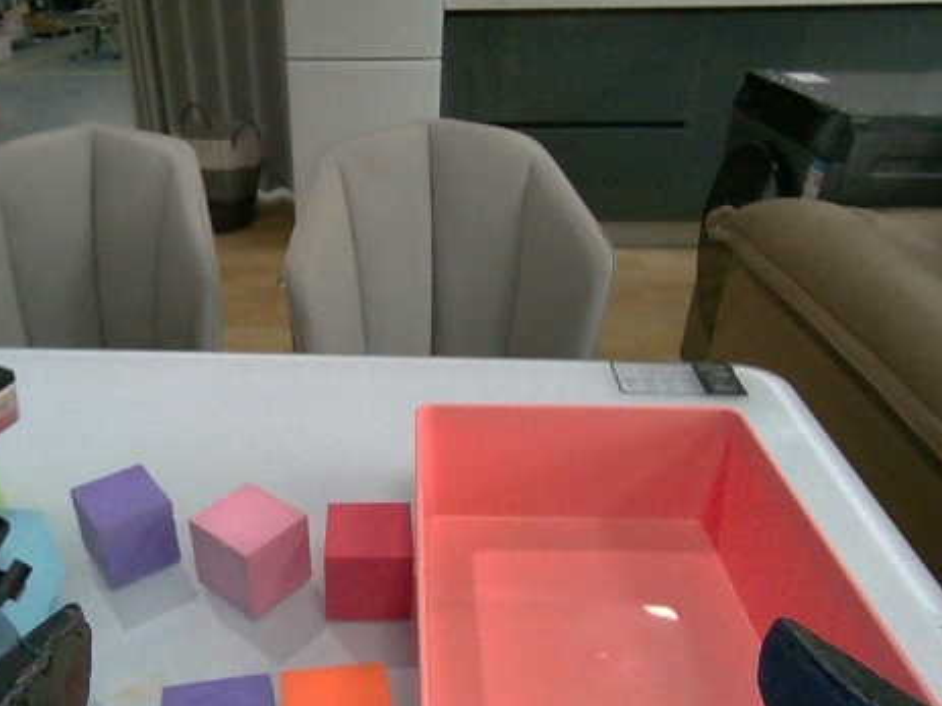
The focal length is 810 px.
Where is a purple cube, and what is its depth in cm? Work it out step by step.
Location: (125, 511)
Opposite edges: (110, 474), (147, 575)
Span in the image = sqrt((147 - 110)^2 + (575 - 474)^2) = 108 px
True span: about 8.3 cm
Depth = focal length * true span / span in the image = 810 * 8.3 / 108 = 62.3 cm
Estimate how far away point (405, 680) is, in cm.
53.5
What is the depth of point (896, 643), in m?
0.41
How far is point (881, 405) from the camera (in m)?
1.13
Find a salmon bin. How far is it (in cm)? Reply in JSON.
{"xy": [613, 552], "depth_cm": 63.5}
